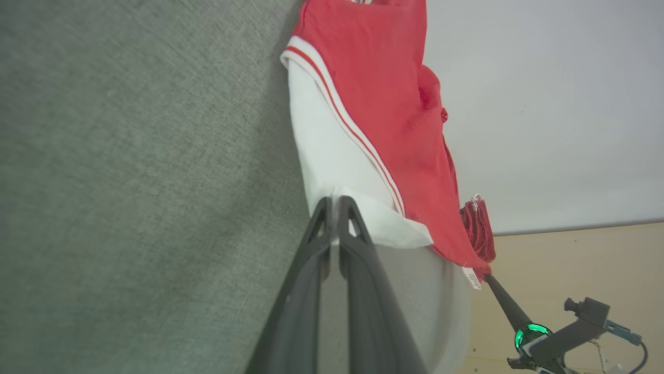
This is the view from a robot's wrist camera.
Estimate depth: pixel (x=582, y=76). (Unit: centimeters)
55.6 centimeters
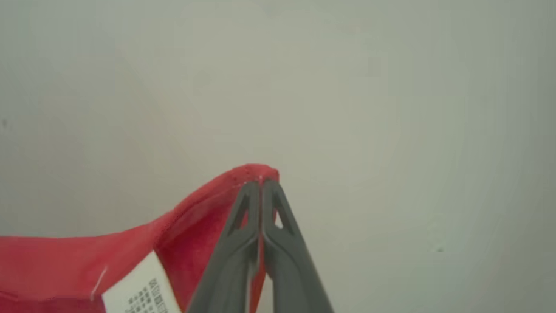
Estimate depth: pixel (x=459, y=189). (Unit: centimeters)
35.0 centimeters
